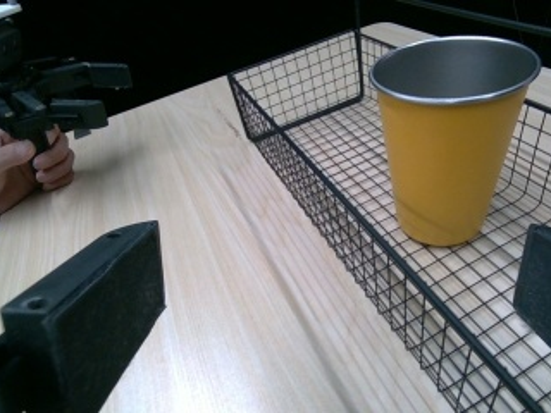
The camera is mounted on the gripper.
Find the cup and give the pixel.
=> (450, 147)
